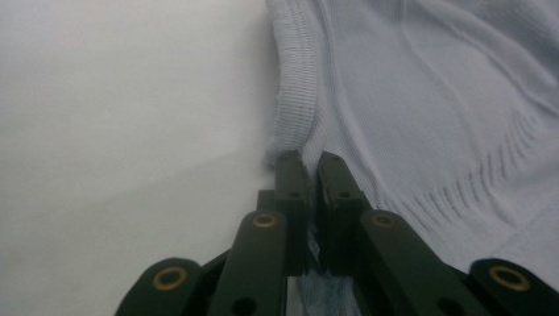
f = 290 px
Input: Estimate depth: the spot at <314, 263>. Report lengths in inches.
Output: 3.6 in.
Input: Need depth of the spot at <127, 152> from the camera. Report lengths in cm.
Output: 10.6 cm.
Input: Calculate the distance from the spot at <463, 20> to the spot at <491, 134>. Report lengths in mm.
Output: 86 mm.
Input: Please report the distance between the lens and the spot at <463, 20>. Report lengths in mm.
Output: 196 mm.
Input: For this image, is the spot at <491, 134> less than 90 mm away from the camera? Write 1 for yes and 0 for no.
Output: 0
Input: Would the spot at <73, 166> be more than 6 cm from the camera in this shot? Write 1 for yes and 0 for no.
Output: 1
